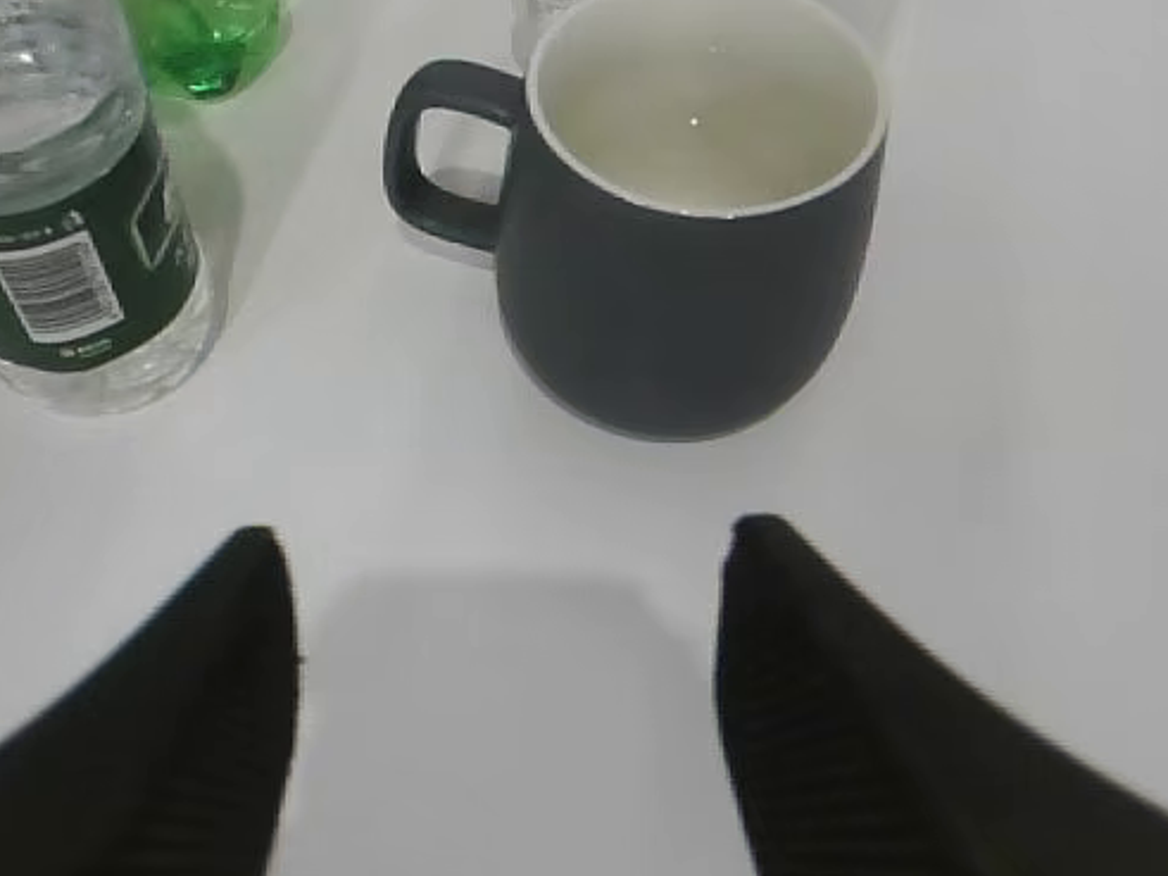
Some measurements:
Prompt: how wide is the dark grey mug located at (679,222), more than 7 cm?
Response: Yes

Prompt: How far back from the lens is the dark grey mug located at (679,222)? I need it in cm.
Response: 22.1 cm

